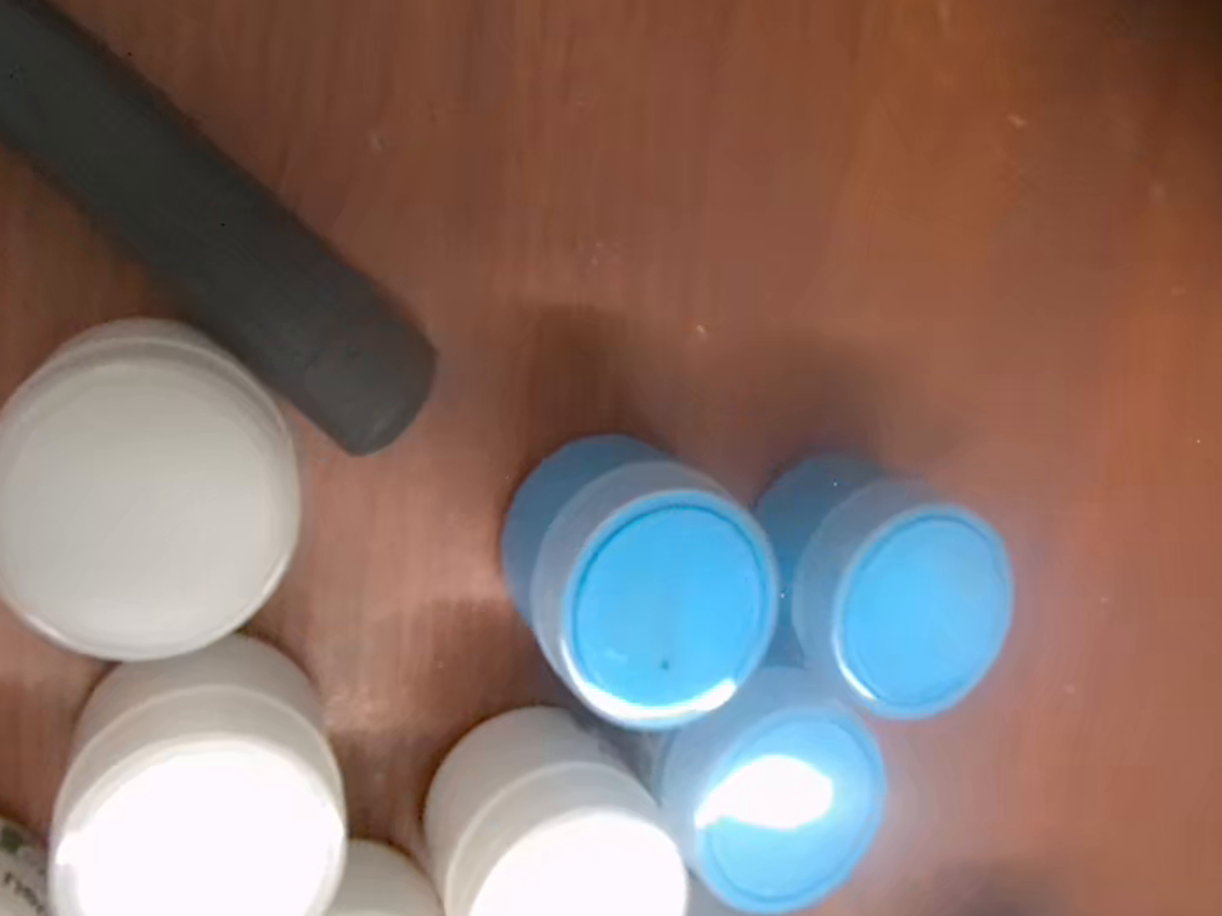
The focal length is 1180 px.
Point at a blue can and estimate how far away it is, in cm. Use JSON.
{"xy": [631, 551], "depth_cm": 15.9}
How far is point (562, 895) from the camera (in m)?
0.17
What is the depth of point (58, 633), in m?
0.13
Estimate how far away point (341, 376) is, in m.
0.16
